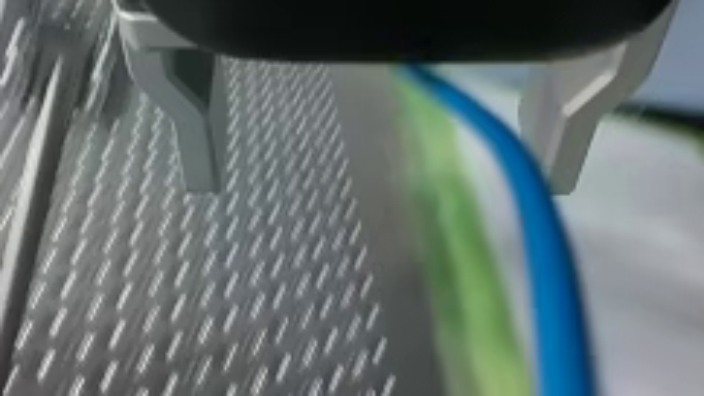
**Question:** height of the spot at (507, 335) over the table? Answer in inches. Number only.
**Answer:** 0.0

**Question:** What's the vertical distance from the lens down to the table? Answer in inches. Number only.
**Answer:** 8.0

